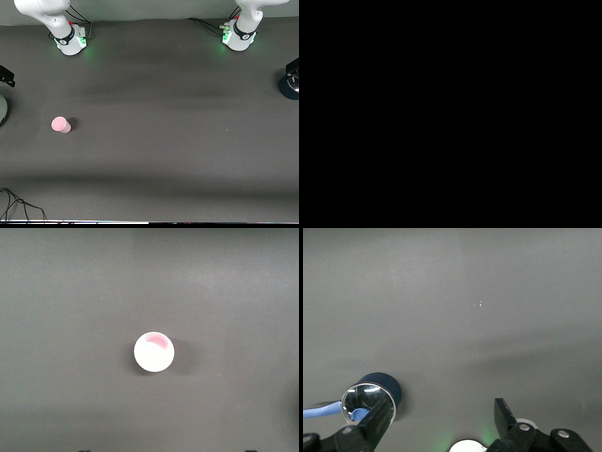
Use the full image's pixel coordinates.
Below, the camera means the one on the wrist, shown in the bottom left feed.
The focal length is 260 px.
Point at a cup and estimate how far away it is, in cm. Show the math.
Position in the image: (154, 352)
Endpoints: (154, 331), (154, 372)
Span in pixels = 372 - 331 = 41 px
Actual span ≈ 7.9 cm
Depth = focal length · actual span / span in pixels = 260 · 7.9 / 41 = 50.1 cm
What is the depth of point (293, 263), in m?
0.56
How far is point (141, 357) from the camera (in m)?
0.51
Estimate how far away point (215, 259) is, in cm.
55.3
